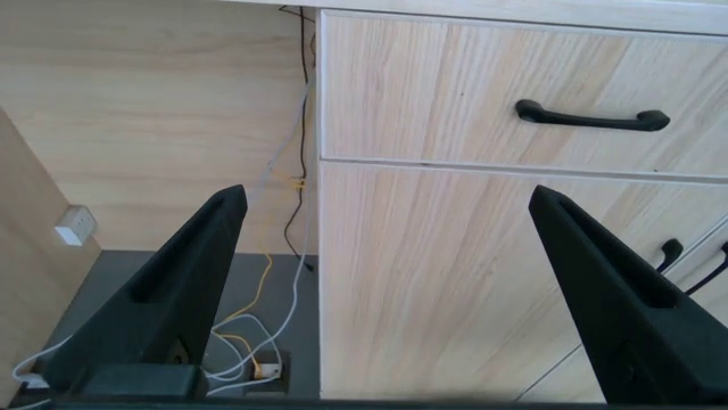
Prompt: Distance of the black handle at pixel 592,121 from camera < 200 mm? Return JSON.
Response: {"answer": false}

